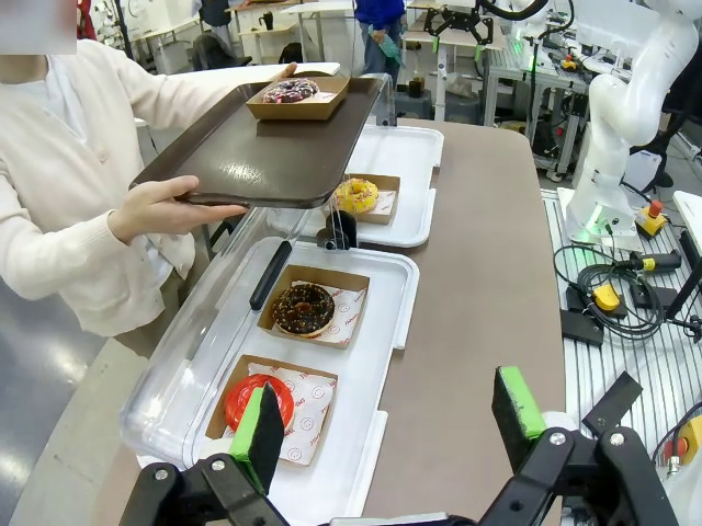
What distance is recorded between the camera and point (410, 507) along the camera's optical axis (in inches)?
16.07

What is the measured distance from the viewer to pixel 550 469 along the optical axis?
3.11 inches

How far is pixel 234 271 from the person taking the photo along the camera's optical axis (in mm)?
450

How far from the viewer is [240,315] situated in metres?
0.399

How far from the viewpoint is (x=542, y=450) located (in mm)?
86

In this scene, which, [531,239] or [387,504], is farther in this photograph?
[531,239]

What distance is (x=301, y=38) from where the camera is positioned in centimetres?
325.8

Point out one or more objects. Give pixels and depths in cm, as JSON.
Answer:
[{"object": "sprinkled donut", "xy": [292, 91], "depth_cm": 56.5}]

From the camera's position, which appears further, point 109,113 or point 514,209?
point 514,209

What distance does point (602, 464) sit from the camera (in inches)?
3.13

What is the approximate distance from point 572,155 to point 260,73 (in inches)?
81.01

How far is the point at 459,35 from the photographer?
192.1 centimetres

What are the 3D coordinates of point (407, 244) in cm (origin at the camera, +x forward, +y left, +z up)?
(68.4, -10.0, 4.0)

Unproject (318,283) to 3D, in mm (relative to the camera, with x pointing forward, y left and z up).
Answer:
(648, 51, -25)

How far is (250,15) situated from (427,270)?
3.812 m

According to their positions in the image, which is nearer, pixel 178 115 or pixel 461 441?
pixel 461 441

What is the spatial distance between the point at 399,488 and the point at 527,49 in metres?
2.760

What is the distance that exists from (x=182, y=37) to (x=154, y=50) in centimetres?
36.1
